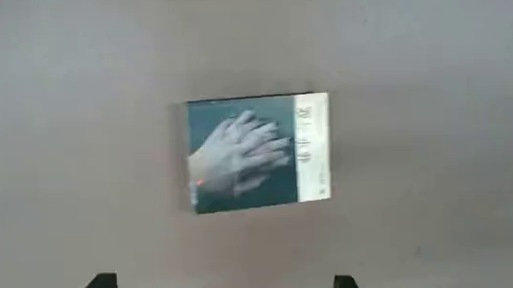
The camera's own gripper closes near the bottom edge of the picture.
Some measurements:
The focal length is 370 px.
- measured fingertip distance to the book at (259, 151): 0.386 metres
